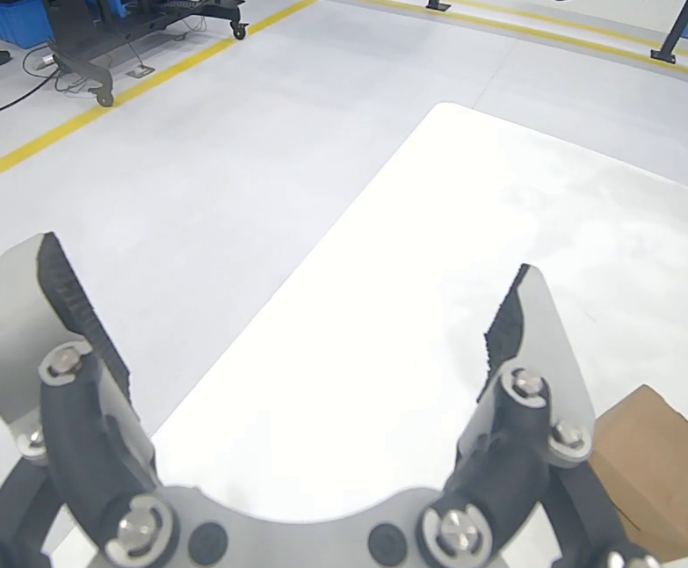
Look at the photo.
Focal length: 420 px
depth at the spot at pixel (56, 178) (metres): 1.44
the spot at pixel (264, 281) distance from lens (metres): 1.22
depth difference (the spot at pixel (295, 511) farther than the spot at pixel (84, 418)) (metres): 0.24
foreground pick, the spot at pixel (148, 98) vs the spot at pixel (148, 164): spot at pixel (148, 164)
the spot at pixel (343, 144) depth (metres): 1.67
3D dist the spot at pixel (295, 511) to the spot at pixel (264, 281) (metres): 0.94
